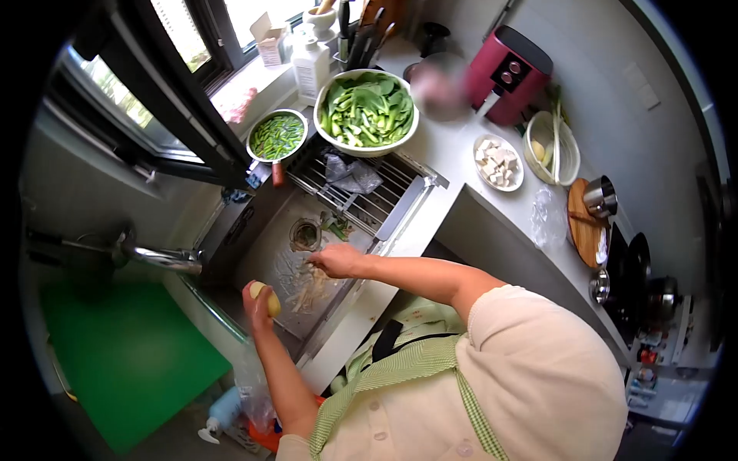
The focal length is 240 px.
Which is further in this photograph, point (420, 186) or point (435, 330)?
point (420, 186)

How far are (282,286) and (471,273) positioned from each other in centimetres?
59.9

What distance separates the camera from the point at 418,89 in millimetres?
649

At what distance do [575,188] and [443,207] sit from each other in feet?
1.611

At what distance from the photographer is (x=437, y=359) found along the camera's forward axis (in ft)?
0.695

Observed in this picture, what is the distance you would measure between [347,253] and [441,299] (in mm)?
200

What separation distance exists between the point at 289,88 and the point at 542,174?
0.843 metres

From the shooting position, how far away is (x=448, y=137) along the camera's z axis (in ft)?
2.098

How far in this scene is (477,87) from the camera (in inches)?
22.76

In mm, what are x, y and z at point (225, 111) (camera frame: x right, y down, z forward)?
(-369, -310, 428)

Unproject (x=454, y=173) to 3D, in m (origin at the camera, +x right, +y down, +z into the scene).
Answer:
(0.221, -0.185, 0.626)

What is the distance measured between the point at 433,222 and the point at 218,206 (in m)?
0.582

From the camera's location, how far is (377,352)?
37.7 cm

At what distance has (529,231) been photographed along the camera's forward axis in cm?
62.8

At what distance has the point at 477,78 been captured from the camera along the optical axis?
553 mm

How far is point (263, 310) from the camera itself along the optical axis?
0.432 meters

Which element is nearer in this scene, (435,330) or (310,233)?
(435,330)

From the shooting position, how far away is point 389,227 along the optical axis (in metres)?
0.591

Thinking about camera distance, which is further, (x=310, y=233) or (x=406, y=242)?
(x=310, y=233)

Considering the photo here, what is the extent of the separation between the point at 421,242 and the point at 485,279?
299mm

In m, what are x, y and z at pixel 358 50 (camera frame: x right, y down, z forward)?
(-0.053, -0.534, 0.514)
